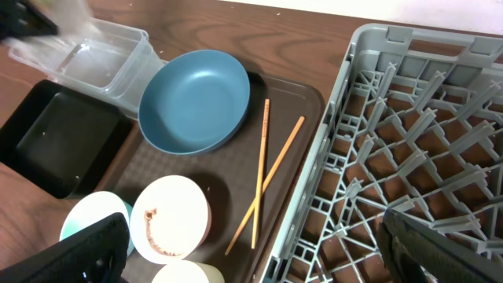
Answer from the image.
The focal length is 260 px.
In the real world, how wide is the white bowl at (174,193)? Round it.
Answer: I'd estimate 12 centimeters.
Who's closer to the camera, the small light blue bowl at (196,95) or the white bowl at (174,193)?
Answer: Closer: the white bowl
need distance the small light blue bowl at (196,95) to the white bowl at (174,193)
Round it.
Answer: Estimated: 19 centimeters.
